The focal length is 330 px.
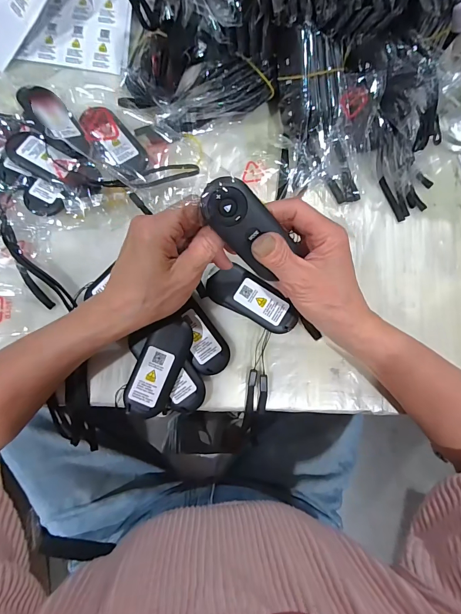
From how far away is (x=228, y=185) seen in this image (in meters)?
0.232

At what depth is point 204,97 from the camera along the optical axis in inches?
13.88

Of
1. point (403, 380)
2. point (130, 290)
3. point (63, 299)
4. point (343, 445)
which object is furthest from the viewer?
point (343, 445)

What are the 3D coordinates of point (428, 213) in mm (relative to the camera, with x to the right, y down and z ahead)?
(223, -105, 373)

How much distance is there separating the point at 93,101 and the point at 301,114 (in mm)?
222

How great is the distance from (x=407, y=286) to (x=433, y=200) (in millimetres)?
109

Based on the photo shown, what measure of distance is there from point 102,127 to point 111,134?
0.011m

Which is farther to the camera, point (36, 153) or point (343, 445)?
point (343, 445)

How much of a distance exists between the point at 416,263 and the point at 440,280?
3.2 cm

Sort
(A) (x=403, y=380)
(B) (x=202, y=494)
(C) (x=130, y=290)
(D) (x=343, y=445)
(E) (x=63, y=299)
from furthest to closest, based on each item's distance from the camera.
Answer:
1. (D) (x=343, y=445)
2. (B) (x=202, y=494)
3. (E) (x=63, y=299)
4. (A) (x=403, y=380)
5. (C) (x=130, y=290)

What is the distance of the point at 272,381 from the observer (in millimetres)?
328

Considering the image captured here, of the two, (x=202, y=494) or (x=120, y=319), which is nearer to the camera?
(x=120, y=319)

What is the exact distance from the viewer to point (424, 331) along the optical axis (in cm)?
35.0

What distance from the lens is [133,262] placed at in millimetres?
241

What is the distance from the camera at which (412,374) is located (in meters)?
0.271

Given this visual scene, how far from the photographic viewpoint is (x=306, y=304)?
0.256 m

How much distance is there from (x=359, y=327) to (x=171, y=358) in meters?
0.162

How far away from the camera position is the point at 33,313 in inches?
12.61

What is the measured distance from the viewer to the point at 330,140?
360 mm

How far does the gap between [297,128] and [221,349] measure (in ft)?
0.813

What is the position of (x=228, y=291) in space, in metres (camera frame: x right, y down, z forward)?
(-0.002, -0.015, 0.320)

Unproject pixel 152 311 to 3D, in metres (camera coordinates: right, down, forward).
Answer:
(-0.057, 0.003, 0.246)

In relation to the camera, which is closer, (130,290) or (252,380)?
(130,290)
